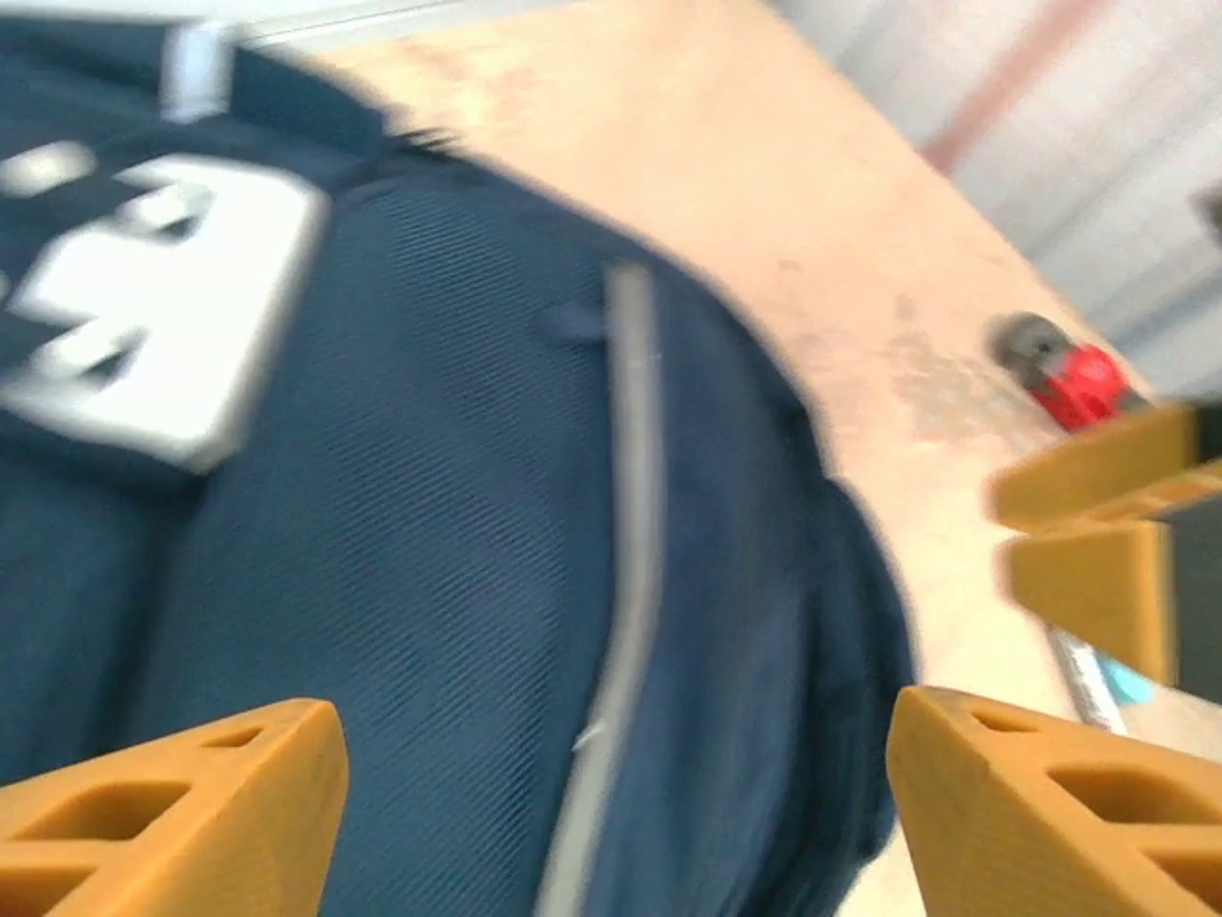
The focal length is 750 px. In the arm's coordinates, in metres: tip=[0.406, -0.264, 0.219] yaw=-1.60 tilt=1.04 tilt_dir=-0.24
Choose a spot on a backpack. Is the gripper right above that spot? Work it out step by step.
Backpack: pixel (375, 434)
Going straight down, the gripper lands at: (465, 824)
Offset right in the picture ≈ -0.040 m
Offset up in the picture ≈ 0.105 m
Picture right, in the arm's axes = (cos(yaw), sin(yaw)) = (cos(-1.60), sin(-1.60)) = (-0.029, -1.000)
Picture up, in the arm's axes = (-sin(yaw), cos(yaw)) = (1.000, -0.029)
Move = offset right × picture right + offset up × picture up = -0.040 × (-0.029, -1.000) + 0.105 × (1.000, -0.029) = (0.106, 0.037) m
New position = tip + move = (0.406, -0.264) + (0.106, 0.037) = (0.512, -0.227) m
Length of the move = √(0.106² + 0.037²) = 0.112 m
Lined up (within 0.02 m)? 0.112 ≥ 0.02, so no
